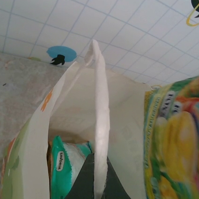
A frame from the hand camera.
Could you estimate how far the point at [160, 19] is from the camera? 504 millimeters
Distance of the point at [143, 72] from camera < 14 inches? no
